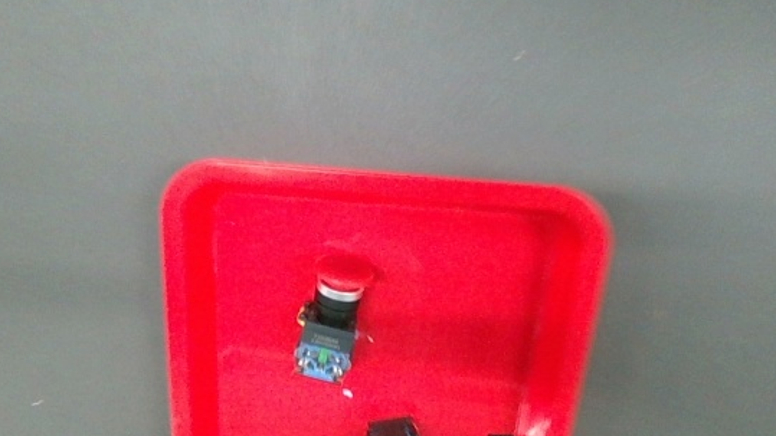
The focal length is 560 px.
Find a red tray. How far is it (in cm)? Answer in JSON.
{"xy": [478, 312], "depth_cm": 36.7}
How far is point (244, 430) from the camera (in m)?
0.412
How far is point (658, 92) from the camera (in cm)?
31.8
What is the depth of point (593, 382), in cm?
37.8
